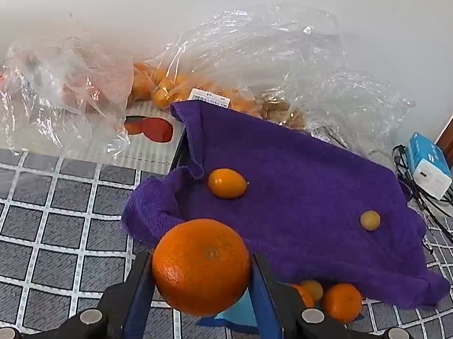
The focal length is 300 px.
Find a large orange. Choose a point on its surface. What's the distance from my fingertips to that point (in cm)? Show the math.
Where the fingertips would meet: at (200, 261), depth ≈ 13.1 cm
Large orange: at (201, 264), depth ≈ 10.1 cm
Forward = object depth - fingertip depth = 10.1 - 13.1 = -3.0 cm
Right of the fingertips ≈ 0.1 cm
Down from the fingertips ≈ -0.7 cm
Total distance = sqrt(forward^2 + right^2 + down^2) = sqrt((-3.0)^2 + 0.1^2 + (-0.7)^2) = 3.1 cm
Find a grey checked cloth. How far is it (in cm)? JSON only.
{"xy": [6, 238], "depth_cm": 22.1}
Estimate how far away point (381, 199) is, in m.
0.39
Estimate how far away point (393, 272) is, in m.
0.30
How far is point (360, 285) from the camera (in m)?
0.26
